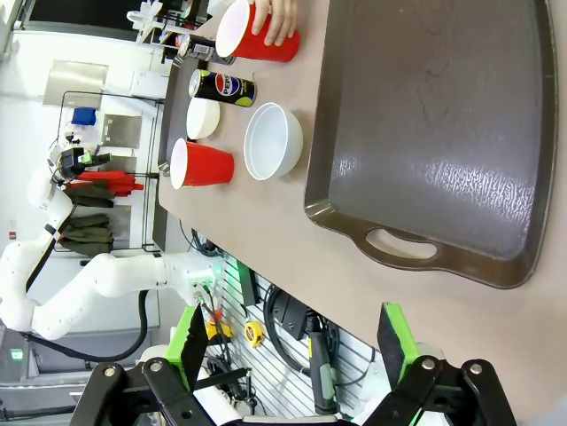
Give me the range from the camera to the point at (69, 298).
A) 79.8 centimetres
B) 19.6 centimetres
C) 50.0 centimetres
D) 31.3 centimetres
A) 79.8 centimetres
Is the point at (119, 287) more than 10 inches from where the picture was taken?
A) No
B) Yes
B) Yes
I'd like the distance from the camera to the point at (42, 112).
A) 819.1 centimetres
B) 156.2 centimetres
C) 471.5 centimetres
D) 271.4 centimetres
D) 271.4 centimetres
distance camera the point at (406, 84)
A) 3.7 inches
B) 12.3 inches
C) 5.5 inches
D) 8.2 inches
B) 12.3 inches
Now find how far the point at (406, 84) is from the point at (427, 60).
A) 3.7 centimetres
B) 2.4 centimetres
A) 3.7 centimetres
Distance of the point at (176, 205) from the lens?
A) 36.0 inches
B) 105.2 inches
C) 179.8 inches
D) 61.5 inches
A) 36.0 inches
